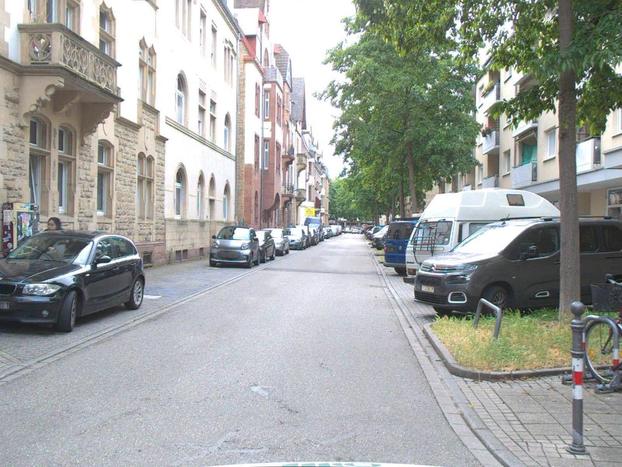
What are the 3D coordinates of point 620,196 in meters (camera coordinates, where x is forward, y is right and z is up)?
(24.14, 11.78, 1.33)

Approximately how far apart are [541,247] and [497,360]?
14.0ft

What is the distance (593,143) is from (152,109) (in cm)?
1599

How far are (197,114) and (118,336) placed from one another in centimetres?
2013

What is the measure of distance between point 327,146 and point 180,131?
7727 mm

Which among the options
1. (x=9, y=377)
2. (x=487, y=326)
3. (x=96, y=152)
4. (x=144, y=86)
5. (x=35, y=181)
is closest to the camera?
(x=9, y=377)

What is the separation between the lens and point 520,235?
11485 millimetres

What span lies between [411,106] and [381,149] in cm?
712

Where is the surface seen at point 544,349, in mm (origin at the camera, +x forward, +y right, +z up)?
(7544, 2778, -1318)

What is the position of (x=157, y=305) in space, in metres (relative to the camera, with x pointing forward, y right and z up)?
(12.92, -3.17, -1.42)

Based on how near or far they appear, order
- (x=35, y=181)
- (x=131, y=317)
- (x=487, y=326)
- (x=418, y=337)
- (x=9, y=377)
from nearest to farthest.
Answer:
(x=9, y=377), (x=487, y=326), (x=418, y=337), (x=131, y=317), (x=35, y=181)

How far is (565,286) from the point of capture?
941 centimetres

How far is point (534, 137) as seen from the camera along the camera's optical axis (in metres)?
32.3

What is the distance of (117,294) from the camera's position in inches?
434

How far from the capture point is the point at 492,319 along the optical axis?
983 cm

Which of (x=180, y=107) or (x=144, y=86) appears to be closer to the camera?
(x=144, y=86)

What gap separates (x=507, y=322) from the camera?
9.48 m

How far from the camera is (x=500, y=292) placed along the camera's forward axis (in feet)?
36.6

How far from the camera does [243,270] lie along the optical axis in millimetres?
23702

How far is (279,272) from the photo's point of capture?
23.2 metres

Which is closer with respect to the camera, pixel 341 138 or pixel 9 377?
pixel 9 377

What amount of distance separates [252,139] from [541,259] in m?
33.6

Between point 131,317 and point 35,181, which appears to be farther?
point 35,181
